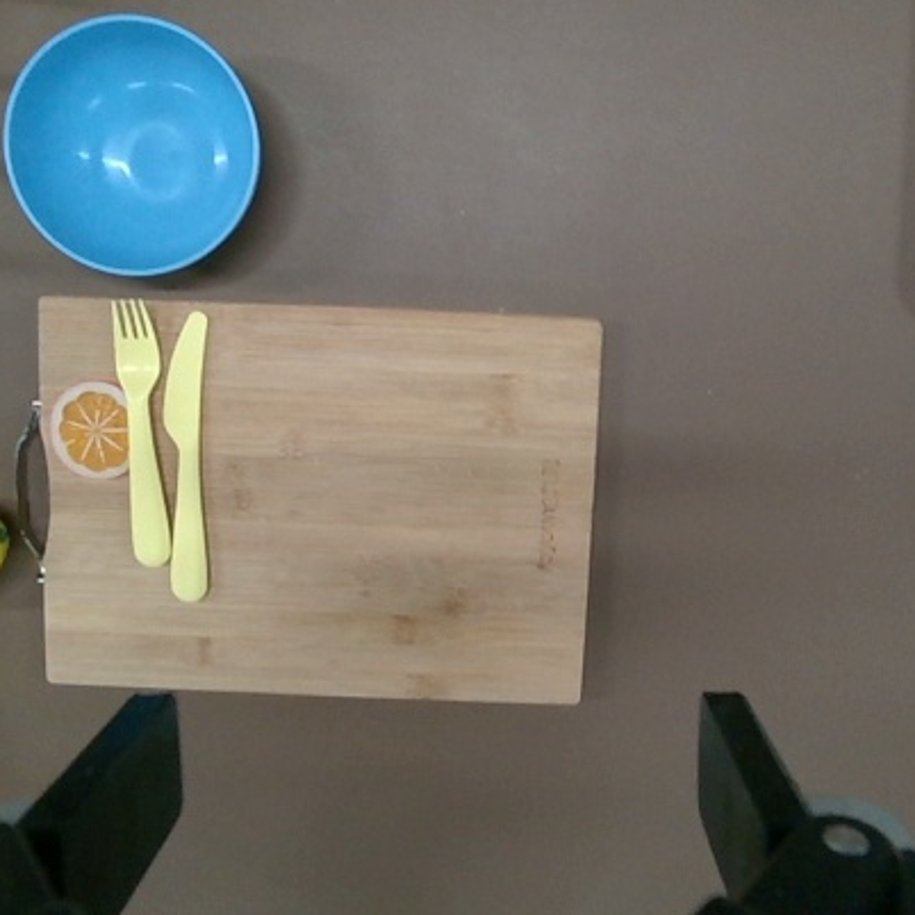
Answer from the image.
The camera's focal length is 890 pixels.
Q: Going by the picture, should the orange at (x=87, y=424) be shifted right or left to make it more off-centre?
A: left
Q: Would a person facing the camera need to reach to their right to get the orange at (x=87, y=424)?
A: yes
